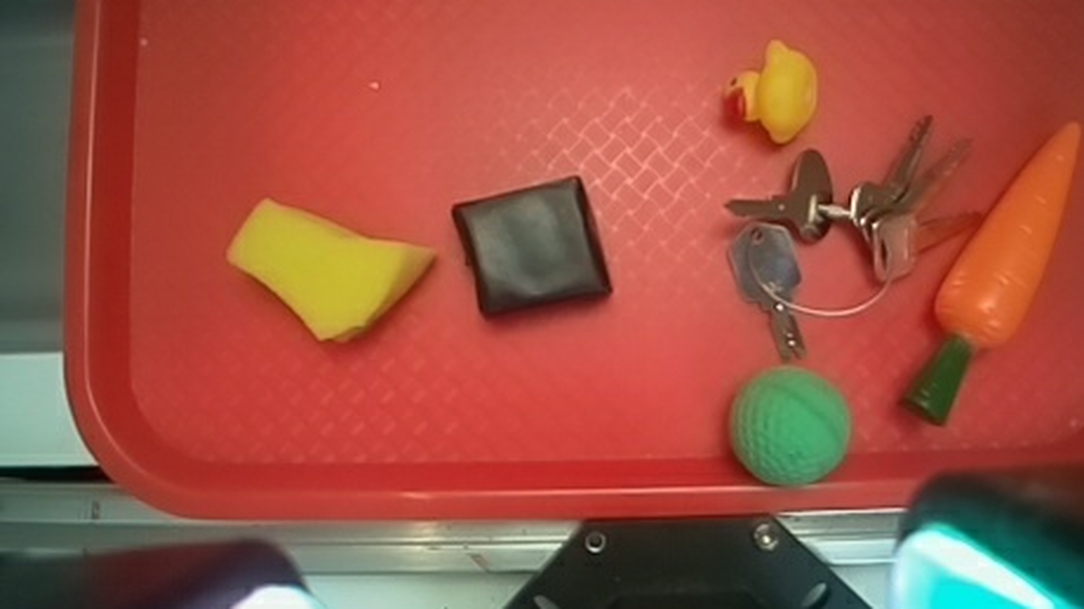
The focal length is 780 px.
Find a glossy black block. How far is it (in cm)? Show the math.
Position in the image: (530, 245)
Endpoints: (471, 265), (597, 234)
Apparent size = √((597 - 471)² + (265 - 234)²) = 130 px
True size ≈ 4.8 cm
Depth = focal length × true size / apparent size = 780 × 4.8 / 130 = 28.8 cm
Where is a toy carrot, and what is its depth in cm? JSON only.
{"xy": [1000, 245], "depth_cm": 29.1}
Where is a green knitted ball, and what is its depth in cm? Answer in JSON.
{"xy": [791, 424], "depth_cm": 27.3}
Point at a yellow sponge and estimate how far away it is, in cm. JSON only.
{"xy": [325, 264], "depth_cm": 28.6}
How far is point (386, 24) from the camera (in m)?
0.309
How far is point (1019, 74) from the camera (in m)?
0.312
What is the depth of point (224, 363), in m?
0.297
